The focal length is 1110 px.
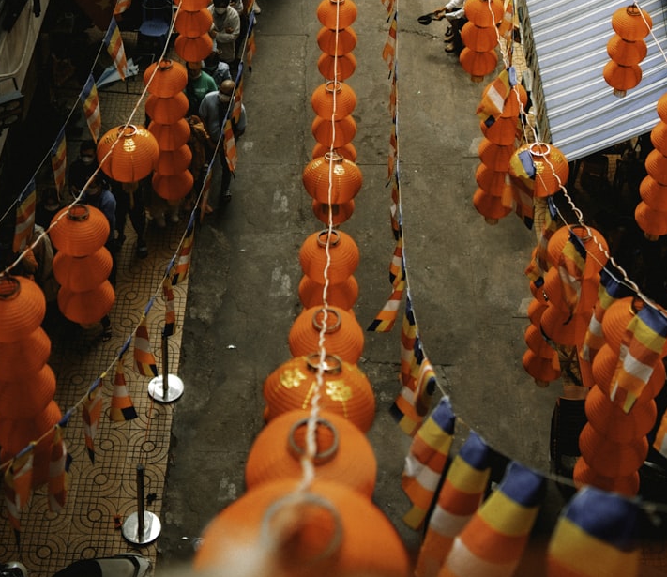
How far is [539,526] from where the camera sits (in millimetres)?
12175

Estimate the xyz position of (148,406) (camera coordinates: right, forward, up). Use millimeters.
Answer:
(-2330, 14017, -1491)

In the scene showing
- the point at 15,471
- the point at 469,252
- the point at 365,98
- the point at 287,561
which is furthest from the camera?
the point at 365,98

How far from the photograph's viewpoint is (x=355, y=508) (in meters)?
5.94

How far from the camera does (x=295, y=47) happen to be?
2122 centimetres

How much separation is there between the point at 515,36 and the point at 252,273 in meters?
8.02

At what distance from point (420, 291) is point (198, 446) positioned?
4.22 m

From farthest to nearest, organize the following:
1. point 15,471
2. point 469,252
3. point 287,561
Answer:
point 469,252, point 15,471, point 287,561

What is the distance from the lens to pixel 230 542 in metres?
5.80

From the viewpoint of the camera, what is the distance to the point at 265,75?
67.2 ft

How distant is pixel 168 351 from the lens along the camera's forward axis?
14.7 m

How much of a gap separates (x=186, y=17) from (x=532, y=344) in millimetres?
6624

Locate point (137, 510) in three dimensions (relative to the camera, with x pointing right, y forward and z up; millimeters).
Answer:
(-2221, 12587, -2519)

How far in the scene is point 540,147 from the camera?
489 inches

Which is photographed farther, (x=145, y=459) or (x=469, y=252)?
(x=469, y=252)

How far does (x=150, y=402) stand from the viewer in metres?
14.1

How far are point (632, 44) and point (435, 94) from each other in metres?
6.79

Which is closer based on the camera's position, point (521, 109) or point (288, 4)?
point (521, 109)

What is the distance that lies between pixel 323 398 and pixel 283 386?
35 cm

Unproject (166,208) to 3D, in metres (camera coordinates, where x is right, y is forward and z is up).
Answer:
(-2.49, 16.57, 1.19)

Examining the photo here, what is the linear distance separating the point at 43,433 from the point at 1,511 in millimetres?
1896

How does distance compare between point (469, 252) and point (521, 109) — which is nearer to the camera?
point (521, 109)

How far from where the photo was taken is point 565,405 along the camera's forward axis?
1214 cm
